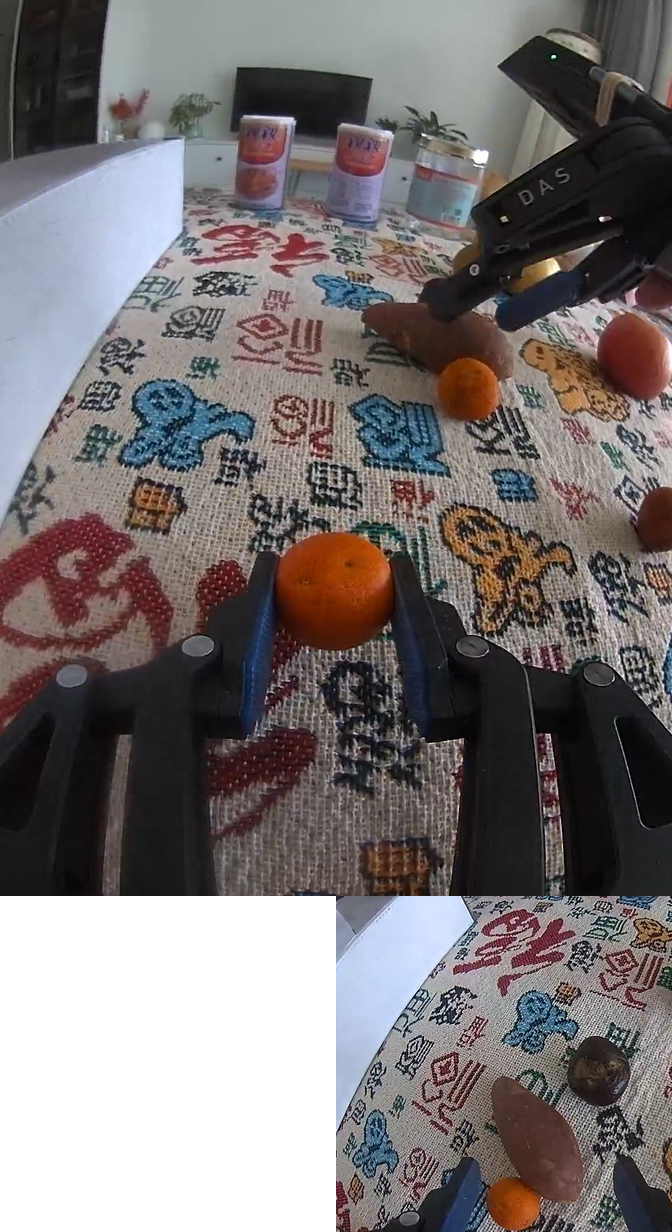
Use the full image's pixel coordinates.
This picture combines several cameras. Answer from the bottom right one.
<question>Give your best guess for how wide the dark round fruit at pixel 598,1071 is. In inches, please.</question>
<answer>Approximately 1.5 inches</answer>
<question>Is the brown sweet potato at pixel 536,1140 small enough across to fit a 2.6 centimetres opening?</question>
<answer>No</answer>
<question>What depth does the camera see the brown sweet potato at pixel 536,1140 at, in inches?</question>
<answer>Approximately 5.9 inches</answer>
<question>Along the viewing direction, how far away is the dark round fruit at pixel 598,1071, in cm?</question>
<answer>Approximately 16.1 centimetres</answer>
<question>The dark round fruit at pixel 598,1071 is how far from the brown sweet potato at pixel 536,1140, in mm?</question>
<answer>Approximately 53 millimetres</answer>
